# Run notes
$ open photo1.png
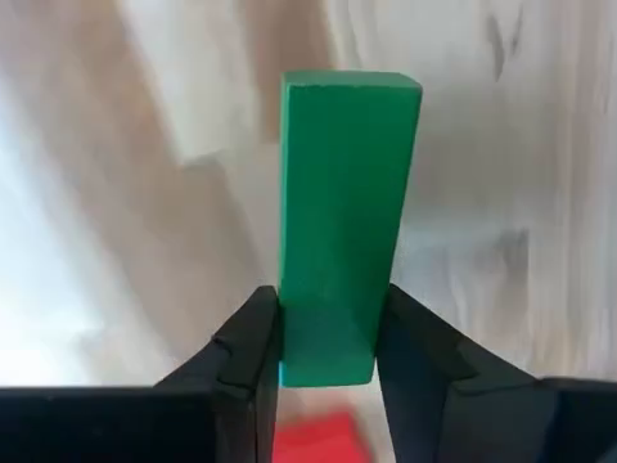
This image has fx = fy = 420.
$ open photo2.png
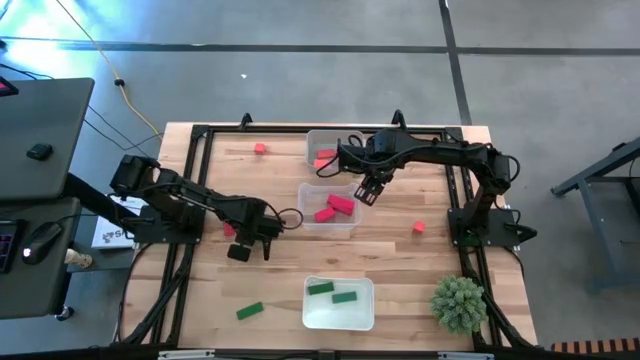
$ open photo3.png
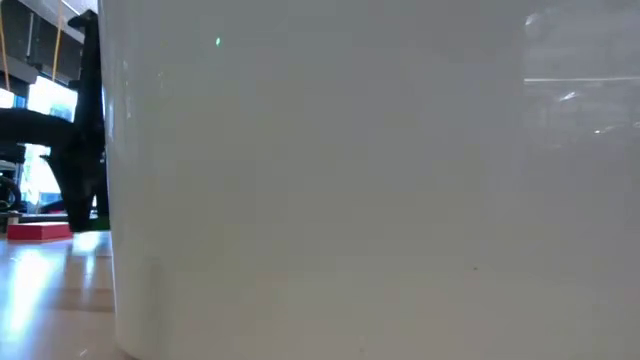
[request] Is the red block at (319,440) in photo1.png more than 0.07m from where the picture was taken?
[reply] yes
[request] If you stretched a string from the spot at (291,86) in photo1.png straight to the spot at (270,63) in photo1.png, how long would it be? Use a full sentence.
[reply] Taking depth into account, the spot at (291,86) in photo1.png and the spot at (270,63) in photo1.png are 0.033m apart.
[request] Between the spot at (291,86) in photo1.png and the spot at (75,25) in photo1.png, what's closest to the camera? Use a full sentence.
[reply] From the camera's viewpoint, the closer of the spot at (291,86) in photo1.png and the spot at (75,25) in photo1.png is the spot at (291,86) in photo1.png.
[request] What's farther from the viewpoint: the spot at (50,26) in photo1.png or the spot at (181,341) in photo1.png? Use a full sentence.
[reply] Seen from the camera, of the spot at (50,26) in photo1.png and the spot at (181,341) in photo1.png the further one is the spot at (181,341) in photo1.png.
